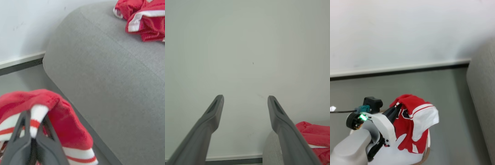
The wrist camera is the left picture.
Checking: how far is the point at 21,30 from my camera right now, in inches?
Maybe 22.5 inches.
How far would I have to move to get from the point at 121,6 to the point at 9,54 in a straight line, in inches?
Somewhere around 15.3 inches.
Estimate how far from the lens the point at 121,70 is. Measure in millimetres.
444 millimetres or so.
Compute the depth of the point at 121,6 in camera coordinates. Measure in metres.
The point at 121,6 sits about 0.484 metres away.
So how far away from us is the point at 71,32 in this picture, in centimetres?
I'd say 50.4 centimetres.
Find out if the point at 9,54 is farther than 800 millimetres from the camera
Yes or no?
No
